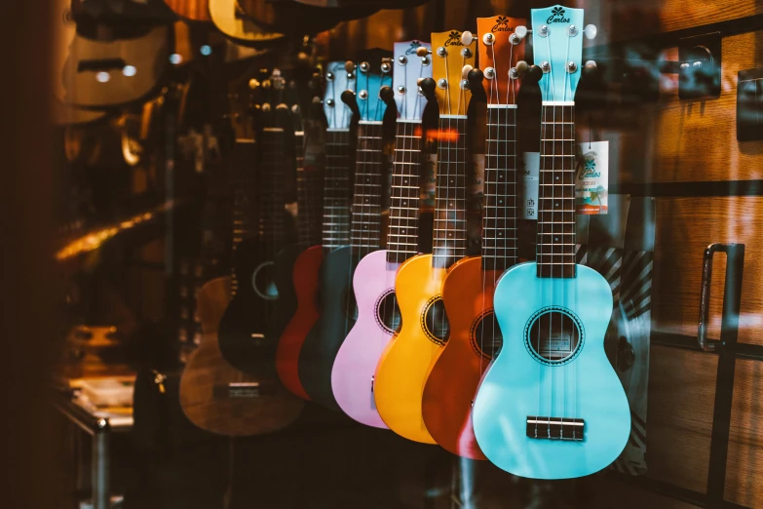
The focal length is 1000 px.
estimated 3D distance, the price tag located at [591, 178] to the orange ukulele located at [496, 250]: 0.15 m
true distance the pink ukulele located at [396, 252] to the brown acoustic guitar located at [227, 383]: 0.31 m
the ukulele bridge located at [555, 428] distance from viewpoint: 1.21 m
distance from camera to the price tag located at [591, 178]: 1.24 m
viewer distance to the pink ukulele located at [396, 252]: 1.30 m
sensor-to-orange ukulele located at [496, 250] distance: 1.24 m
